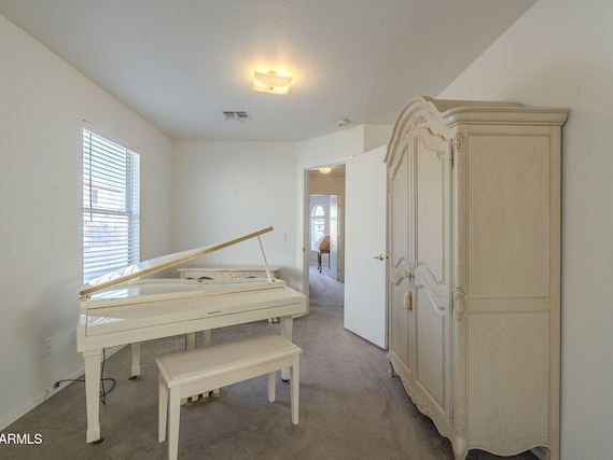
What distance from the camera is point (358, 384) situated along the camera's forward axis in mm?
2195

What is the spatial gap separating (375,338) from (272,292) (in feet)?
4.60

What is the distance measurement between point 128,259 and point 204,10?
2.55m

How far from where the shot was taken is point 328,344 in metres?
2.96

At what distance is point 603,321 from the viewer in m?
1.17

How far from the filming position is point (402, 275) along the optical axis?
77.7 inches

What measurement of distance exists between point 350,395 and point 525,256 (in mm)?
1471

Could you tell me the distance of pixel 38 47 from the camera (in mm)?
1888

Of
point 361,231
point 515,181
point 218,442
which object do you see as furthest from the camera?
point 361,231

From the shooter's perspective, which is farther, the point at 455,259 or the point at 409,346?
the point at 409,346

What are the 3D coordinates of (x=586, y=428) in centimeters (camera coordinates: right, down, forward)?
(124, 88, 123)

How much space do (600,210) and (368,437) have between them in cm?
162

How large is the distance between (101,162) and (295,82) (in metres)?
1.89

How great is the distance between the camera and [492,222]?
1346 millimetres

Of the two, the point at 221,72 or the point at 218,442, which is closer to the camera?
the point at 218,442

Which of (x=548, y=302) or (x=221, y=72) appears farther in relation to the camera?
(x=221, y=72)

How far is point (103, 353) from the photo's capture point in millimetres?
2553

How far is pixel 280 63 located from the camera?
6.79ft

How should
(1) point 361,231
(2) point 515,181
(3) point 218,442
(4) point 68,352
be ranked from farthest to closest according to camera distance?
(1) point 361,231 > (4) point 68,352 > (3) point 218,442 > (2) point 515,181

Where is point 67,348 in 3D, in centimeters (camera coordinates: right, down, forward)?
(-182, 90, 217)

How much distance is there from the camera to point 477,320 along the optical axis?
4.45 ft

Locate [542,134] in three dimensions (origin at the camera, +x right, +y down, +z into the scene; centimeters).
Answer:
(113, -46, 133)

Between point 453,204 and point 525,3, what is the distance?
3.85 ft
